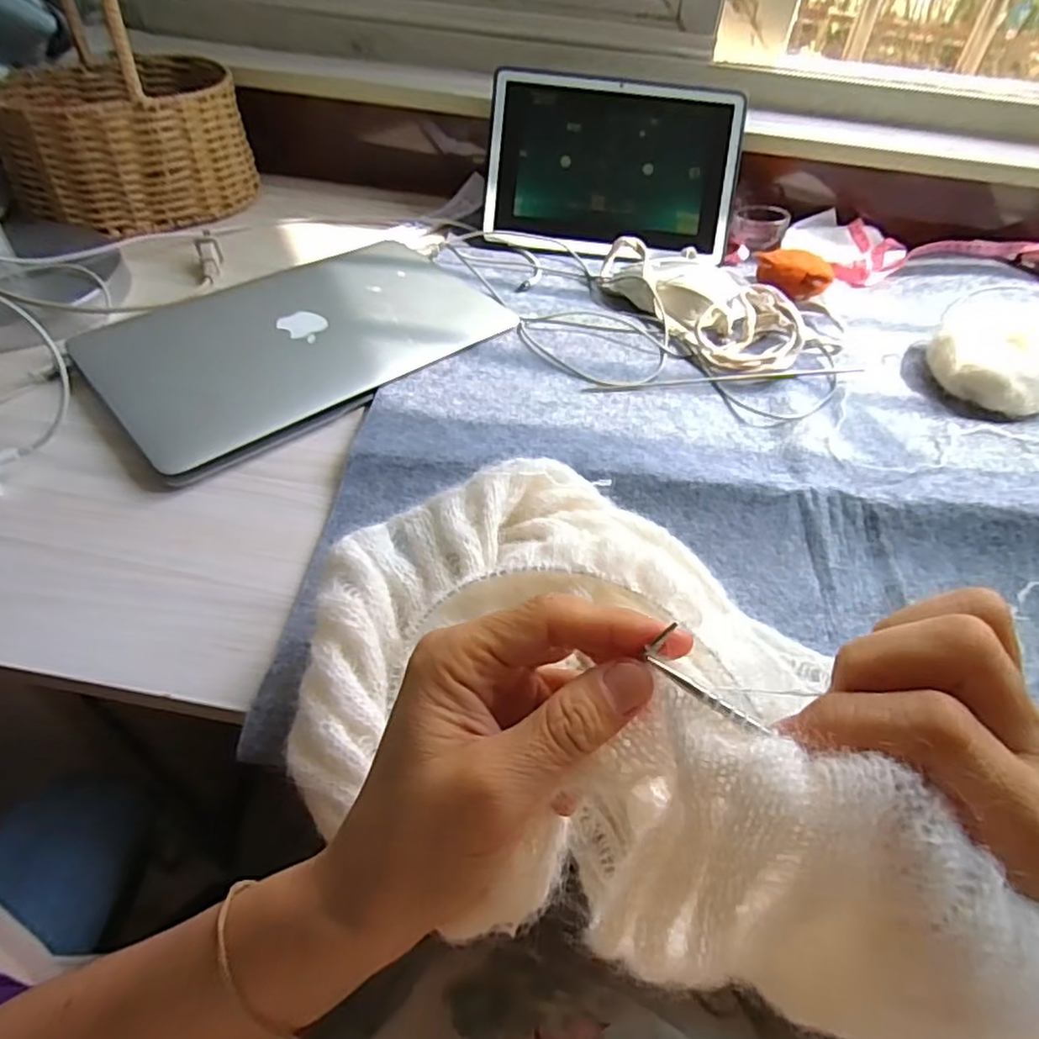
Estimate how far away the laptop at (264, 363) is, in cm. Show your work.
Opposite edges: (112, 417), (450, 273)
Real size ≈ 29.1 cm
Size in the image = √((450 - 112)² + (417 - 273)²) = 367 px
Focal length ≈ 650 px
Depth = focal length × real size / size in the image = 650 × 29.1 / 367 = 51.5 cm
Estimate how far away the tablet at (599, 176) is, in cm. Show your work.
Opposite edges: (489, 155), (736, 183)
Real size ≈ 24.1 cm
Size in the image = √((736 - 489)² + (183 - 155)²) = 249 px
Depth = focal length × real size / size in the image = 650 × 24.1 / 249 = 62.9 cm
